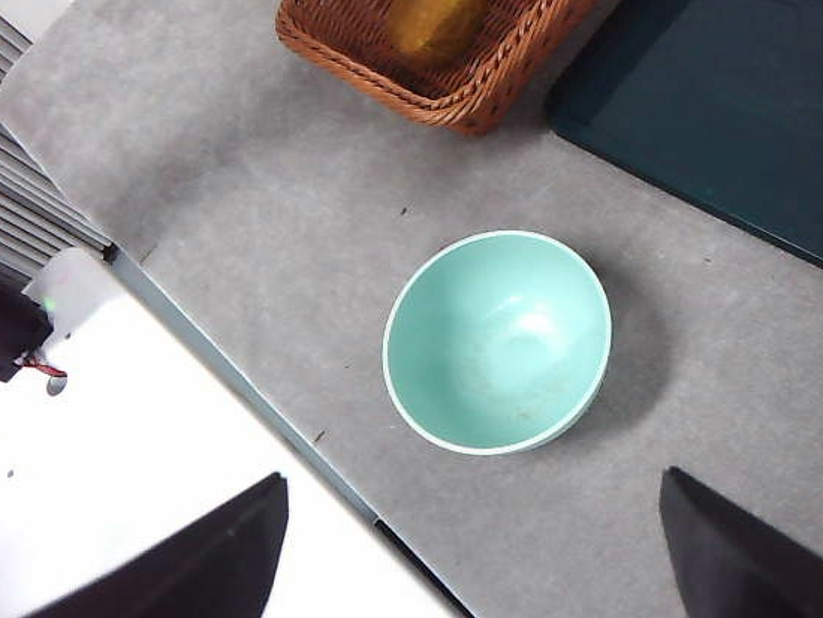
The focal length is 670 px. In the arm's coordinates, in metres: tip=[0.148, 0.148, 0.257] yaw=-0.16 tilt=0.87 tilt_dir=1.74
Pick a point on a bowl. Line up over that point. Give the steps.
Bowl: at (497, 340)
Going straight down, the gripper lands at: (647, 592)
Gap right in the picture ≈ -0.070 m
Gap up in the picture ≈ 0.137 m
Picture right, in the arm's axes = (cos(yaw), sin(yaw)) = (cos(-0.16), sin(-0.16)) = (0.987, -0.159)
Picture up, in the arm's axes = (-sin(yaw), cos(yaw)) = (0.159, 0.987)
Move = gap right × picture right + gap up × picture up = -0.070 × (0.987, -0.159) + 0.137 × (0.159, 0.987) = (-0.047, 0.146) m
Target = tip + move = (0.148, 0.148) + (-0.047, 0.146) = (0.101, 0.294) m
Length of the move = √((-0.047)² + 0.146²) = 0.153 m
Lined up to begin with (within 0.02 m)? 0.153 ≥ 0.02, so no
